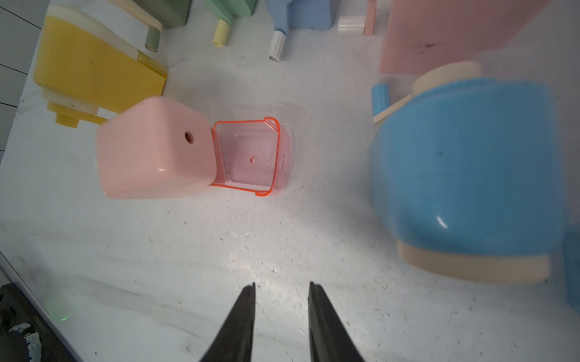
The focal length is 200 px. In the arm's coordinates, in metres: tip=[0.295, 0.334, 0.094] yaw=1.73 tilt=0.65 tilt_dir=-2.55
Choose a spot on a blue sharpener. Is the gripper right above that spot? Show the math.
Blue sharpener: at (464, 175)
Going straight down, the gripper lands at: (310, 258)
Gap right in the picture ≈ 0.070 m
Gap up in the picture ≈ 0.051 m
Picture right, in the arm's axes = (cos(yaw), sin(yaw)) = (cos(1.73), sin(1.73)) = (-0.159, 0.987)
Picture up, in the arm's axes = (-sin(yaw), cos(yaw)) = (-0.987, -0.159)
Move = gap right * picture right + gap up * picture up = 0.070 * (-0.159, 0.987) + 0.051 * (-0.987, -0.159) = (-0.061, 0.061) m
New position = tip + move = (0.295, 0.334) + (-0.061, 0.061) = (0.234, 0.395) m
Distance to move = sqrt((-0.061)^2 + 0.061^2) = 0.086 m
Lined up (within 0.02 m)? 0.086 >= 0.02, so no
